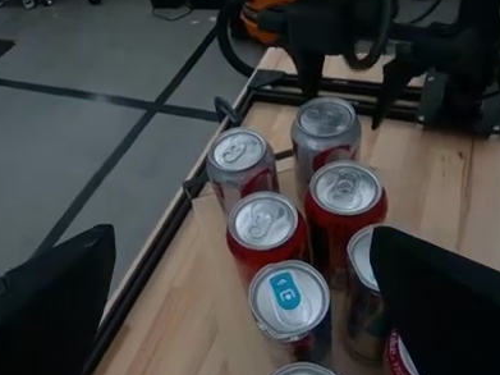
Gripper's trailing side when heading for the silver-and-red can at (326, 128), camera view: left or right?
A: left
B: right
A

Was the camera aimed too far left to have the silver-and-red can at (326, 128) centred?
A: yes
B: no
A

